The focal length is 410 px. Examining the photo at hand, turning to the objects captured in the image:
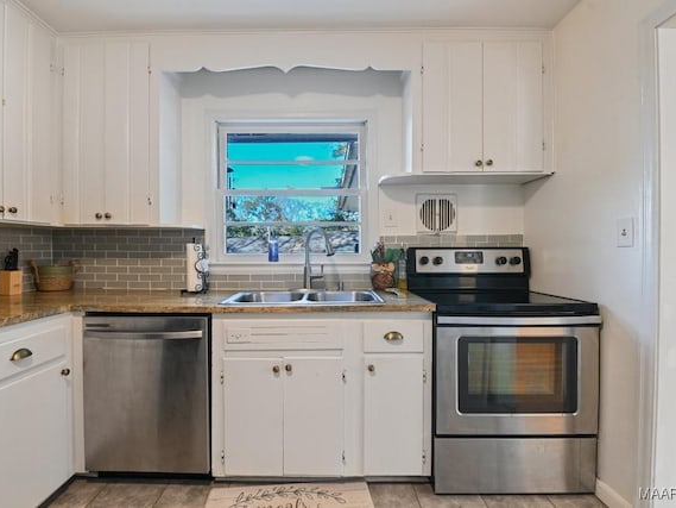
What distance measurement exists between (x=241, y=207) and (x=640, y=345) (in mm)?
2208

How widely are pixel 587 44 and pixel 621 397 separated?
63.7 inches

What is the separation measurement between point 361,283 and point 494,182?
1.04 m

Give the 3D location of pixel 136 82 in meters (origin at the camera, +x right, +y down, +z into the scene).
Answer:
(-1.11, -0.94, 2.24)

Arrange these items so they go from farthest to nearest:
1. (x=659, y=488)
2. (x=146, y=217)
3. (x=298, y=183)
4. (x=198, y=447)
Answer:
(x=298, y=183), (x=146, y=217), (x=198, y=447), (x=659, y=488)

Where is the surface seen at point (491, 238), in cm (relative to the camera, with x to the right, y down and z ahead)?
(97, -10, 261)

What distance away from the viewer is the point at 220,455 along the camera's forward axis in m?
1.92

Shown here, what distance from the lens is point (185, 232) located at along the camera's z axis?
2587 millimetres

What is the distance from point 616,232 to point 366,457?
4.91ft

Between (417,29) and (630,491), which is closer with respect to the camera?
(630,491)

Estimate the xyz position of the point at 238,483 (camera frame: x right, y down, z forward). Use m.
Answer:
(-0.48, 1.10, 1.97)

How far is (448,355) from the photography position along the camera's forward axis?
1.89 m

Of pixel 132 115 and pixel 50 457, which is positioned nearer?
pixel 50 457

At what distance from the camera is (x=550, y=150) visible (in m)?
2.24

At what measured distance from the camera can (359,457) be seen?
1941 millimetres

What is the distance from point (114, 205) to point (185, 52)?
0.93m

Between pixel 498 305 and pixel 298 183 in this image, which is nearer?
pixel 498 305

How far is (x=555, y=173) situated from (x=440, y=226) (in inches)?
27.5

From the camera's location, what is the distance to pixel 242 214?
2.67m

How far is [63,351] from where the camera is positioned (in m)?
1.84

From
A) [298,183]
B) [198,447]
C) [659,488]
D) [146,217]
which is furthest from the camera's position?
[298,183]

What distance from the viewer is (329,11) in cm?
206

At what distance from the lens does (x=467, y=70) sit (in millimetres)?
2232
